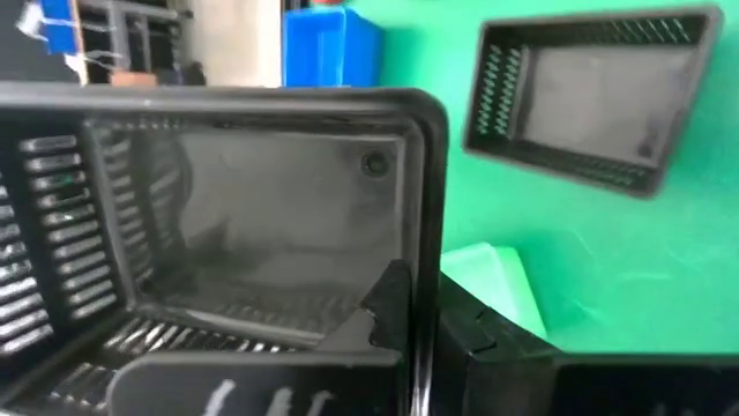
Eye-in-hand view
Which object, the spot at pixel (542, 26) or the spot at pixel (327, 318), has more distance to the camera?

the spot at pixel (542, 26)

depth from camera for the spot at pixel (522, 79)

approx. 34.0 cm

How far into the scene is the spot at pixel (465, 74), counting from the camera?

approx. 39.6 cm

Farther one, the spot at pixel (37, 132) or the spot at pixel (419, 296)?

the spot at pixel (37, 132)

